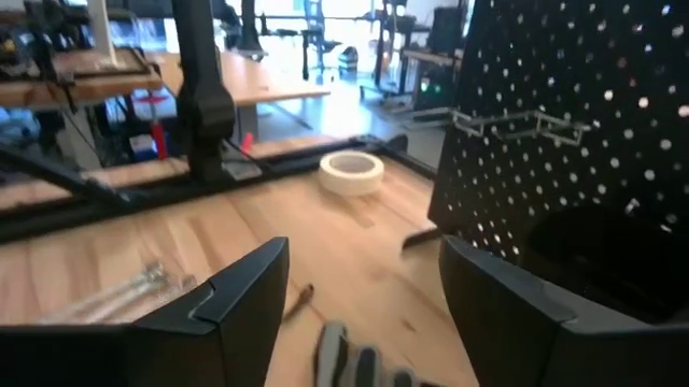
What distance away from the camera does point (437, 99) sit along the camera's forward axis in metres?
3.397

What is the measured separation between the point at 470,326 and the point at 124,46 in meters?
2.684

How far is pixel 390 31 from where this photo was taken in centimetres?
379.6

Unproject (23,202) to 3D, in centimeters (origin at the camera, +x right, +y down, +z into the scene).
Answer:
(-46.2, 1.9, 50.1)

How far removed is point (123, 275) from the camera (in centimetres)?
40.6

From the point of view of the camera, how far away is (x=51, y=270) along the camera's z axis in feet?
1.333

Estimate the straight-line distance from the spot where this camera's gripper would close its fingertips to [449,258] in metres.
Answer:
0.022

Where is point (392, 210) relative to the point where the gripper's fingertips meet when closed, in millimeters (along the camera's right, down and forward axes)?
(70, 14, 458)

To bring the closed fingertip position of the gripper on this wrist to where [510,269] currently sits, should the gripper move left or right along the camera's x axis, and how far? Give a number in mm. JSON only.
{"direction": "right", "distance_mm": 29}

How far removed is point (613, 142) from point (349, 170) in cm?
42.0

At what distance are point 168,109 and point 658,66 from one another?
1804 mm

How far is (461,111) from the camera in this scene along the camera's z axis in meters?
0.423

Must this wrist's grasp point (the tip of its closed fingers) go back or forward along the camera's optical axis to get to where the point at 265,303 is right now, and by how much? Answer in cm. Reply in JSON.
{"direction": "back", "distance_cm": 2.9}

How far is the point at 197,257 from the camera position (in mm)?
442

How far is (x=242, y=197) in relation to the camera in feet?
1.893

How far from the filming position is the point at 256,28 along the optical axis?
332.3 cm

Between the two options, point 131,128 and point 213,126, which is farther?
point 131,128

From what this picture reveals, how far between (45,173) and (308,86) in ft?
5.083

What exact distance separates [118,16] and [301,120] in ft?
5.324

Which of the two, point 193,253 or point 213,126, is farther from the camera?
point 213,126

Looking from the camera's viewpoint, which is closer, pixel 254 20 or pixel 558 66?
pixel 558 66

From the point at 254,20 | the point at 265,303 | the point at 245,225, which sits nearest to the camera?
the point at 265,303

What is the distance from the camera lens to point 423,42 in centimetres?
369.9

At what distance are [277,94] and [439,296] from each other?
1.477 meters

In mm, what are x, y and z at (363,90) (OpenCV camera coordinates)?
(248, -1189, 4209)

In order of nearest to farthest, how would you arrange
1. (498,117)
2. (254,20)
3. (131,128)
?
1. (498,117)
2. (131,128)
3. (254,20)

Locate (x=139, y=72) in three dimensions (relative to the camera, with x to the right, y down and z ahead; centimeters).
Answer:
(-93.4, -53.9, 159.8)
